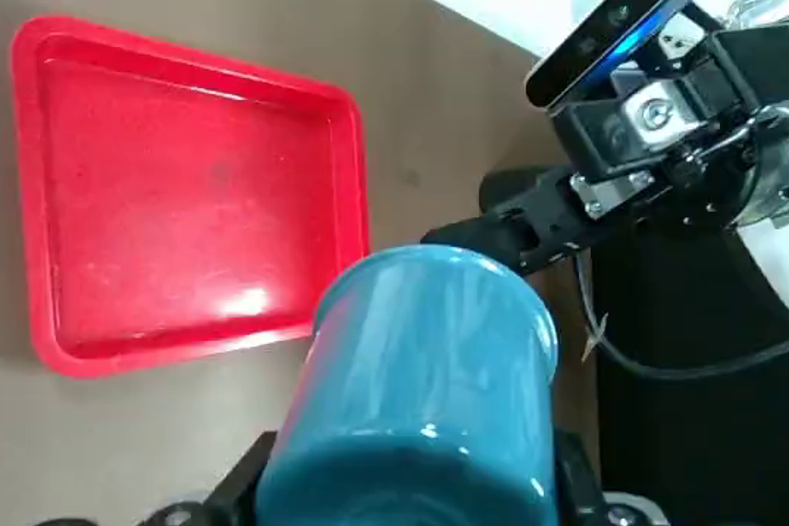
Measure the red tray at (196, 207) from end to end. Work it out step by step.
True size ≈ 31.4 cm
Edge pixels: (22, 200), (362, 177)
Size in the image = √((362 − 22)² + (200 − 177)²) = 341 px
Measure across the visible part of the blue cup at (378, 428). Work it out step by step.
True size ≈ 6.1 cm
Edge pixels: (282, 428), (551, 428)
Size in the image = 551 − 282 = 269 px
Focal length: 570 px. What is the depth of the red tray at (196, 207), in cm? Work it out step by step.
Depth = focal length × true size / size in the image = 570 × 31.4 / 341 = 52.5 cm
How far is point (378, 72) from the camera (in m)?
0.707
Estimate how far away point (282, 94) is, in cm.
56.5
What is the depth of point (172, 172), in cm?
49.3
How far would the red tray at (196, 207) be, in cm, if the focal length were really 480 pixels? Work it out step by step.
Depth = focal length × true size / size in the image = 480 × 31.4 / 341 = 44.2 cm
